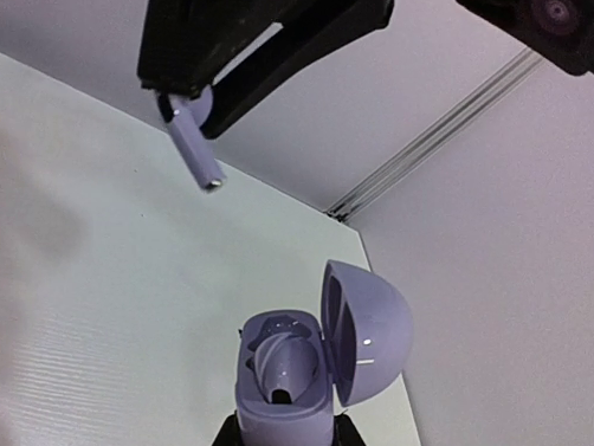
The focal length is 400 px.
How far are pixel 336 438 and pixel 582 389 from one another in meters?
0.513

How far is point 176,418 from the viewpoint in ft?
1.027

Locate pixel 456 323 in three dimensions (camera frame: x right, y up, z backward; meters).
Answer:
(0.246, -0.154, -0.578)

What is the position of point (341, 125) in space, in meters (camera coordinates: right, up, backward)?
(0.076, 0.166, -0.677)

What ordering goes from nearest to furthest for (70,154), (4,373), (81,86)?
(4,373) → (70,154) → (81,86)

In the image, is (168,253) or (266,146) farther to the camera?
(266,146)

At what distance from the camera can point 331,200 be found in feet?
2.706

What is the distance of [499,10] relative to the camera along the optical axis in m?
0.099

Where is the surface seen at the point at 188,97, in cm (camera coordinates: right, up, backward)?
(-2.3, 2.7, -8.2)

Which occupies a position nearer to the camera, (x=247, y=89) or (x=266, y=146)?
(x=247, y=89)

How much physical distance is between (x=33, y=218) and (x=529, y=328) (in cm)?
61.4

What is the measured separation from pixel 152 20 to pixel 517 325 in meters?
0.581

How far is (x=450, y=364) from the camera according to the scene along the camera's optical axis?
55.9 centimetres

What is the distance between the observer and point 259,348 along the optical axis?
84 millimetres

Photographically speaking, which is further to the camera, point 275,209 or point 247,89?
point 275,209

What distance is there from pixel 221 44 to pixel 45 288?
30.5cm

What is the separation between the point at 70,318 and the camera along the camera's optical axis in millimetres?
296

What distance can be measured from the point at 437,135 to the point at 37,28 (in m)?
0.680

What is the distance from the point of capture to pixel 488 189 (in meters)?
0.613

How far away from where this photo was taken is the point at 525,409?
448mm

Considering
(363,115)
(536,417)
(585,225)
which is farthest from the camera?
(363,115)

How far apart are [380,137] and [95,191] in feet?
1.642

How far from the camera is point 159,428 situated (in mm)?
294
